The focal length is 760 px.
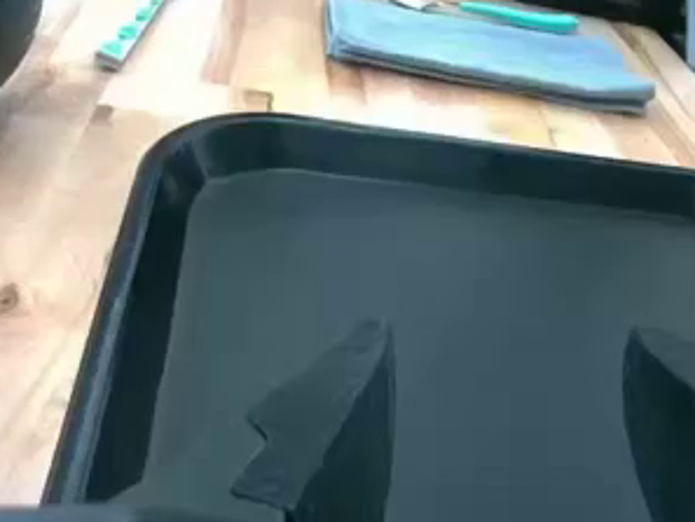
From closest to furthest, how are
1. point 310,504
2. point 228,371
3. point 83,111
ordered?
point 310,504 < point 228,371 < point 83,111

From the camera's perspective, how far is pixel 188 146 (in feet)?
1.160

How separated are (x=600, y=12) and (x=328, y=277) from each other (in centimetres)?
48.9

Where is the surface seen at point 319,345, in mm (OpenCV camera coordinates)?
(-10, 32, 297)

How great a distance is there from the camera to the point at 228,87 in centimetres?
44.2

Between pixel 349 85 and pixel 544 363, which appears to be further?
pixel 349 85

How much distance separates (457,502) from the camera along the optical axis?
0.254 metres

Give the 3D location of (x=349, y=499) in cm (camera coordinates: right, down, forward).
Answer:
(0.0, 2.4, 7.8)

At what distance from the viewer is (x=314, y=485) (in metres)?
0.065

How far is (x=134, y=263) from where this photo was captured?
28.1cm

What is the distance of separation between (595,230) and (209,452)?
35.5 cm

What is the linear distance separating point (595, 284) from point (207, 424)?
7.70 inches

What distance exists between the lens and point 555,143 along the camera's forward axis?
1.520 ft

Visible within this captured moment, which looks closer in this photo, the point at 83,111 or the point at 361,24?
the point at 83,111

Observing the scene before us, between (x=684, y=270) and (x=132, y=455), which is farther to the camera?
(x=684, y=270)

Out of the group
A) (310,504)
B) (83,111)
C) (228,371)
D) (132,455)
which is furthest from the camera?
(83,111)

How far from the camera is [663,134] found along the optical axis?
0.507 meters

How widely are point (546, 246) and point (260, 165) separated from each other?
0.147 metres

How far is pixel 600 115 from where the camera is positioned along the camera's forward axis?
1.678ft

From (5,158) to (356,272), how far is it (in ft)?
0.545

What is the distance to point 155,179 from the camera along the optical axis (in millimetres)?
327

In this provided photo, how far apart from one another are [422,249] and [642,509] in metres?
0.148

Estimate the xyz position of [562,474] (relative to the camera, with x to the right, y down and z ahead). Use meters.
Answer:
(0.078, 0.077, 0.269)
